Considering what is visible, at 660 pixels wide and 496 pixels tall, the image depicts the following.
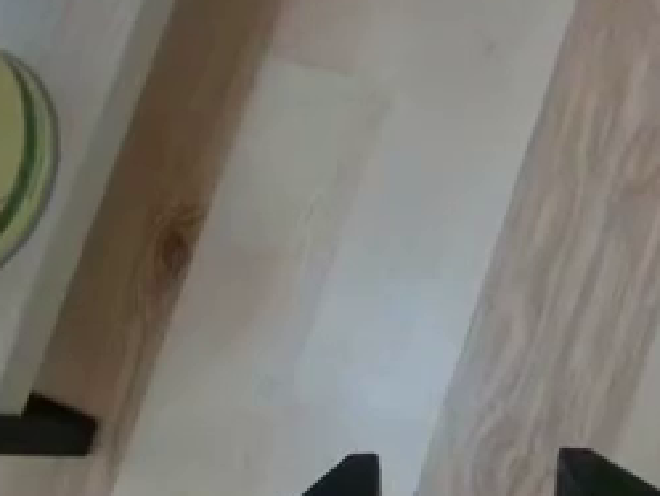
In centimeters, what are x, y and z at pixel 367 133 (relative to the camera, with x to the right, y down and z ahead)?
(1.1, -3.2, 25.3)

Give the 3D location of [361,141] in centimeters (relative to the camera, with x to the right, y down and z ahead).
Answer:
(1.0, -3.0, 25.4)

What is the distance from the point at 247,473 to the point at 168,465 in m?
0.026

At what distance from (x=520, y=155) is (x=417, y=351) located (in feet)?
0.199

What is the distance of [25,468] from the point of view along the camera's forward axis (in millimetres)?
266

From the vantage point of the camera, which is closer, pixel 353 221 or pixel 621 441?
pixel 621 441

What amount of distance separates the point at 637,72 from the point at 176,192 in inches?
5.47

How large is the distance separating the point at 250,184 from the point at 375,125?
41mm

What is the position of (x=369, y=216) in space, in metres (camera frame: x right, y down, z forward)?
(0.012, -0.009, 0.247)

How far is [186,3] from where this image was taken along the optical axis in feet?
0.942

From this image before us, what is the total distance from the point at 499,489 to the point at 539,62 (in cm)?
11.7

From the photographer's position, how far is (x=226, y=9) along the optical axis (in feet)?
0.923

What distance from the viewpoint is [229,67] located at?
276 mm

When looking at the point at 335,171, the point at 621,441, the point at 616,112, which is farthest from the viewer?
the point at 335,171

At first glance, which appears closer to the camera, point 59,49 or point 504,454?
point 504,454

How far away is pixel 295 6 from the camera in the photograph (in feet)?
0.894

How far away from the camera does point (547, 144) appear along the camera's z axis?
23.4 centimetres

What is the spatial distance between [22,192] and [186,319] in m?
0.061

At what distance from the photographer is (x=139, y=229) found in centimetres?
27.3

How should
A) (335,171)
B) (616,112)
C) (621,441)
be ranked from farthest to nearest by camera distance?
(335,171), (616,112), (621,441)

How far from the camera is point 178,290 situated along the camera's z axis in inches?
10.33

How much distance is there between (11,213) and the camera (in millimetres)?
220

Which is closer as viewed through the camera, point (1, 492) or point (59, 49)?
point (59, 49)
